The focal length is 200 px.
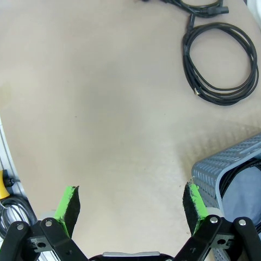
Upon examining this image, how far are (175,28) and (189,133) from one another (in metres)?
0.20

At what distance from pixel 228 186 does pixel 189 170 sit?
0.288ft

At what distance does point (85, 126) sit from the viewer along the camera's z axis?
0.33 m

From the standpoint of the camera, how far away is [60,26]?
13.28 inches

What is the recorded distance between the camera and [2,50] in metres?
0.34

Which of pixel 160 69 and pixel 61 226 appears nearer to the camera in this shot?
pixel 61 226

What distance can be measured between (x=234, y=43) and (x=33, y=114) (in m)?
0.42

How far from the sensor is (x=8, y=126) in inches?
13.06

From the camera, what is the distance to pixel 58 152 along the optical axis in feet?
1.09

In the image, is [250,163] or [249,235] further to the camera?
[250,163]

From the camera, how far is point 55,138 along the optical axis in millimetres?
332

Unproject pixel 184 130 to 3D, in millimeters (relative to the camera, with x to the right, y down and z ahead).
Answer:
(94, -1, 335)

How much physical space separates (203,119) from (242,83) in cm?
11.6

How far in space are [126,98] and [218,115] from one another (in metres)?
0.17

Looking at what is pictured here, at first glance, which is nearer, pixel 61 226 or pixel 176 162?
pixel 61 226

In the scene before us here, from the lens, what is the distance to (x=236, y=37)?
337mm

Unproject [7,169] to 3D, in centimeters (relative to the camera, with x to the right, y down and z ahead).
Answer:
(-34.3, 10.7, 47.0)

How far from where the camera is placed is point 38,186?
330 millimetres

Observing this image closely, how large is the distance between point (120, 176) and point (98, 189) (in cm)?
4.5

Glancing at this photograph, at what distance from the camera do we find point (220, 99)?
0.33 m

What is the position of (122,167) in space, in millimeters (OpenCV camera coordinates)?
(-14, 64, 332)
